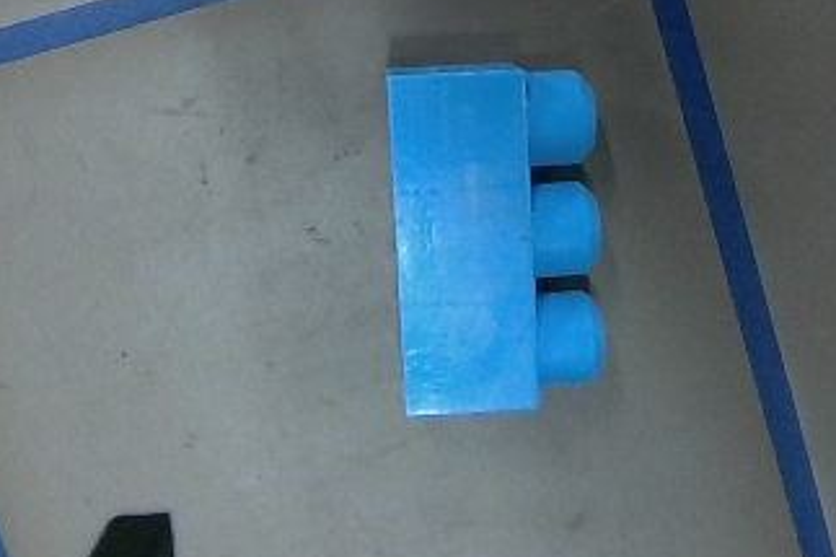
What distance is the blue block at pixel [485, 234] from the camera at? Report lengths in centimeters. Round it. 33 cm
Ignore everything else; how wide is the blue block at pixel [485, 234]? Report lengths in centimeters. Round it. 6 cm
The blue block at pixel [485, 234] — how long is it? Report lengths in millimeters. 95 mm
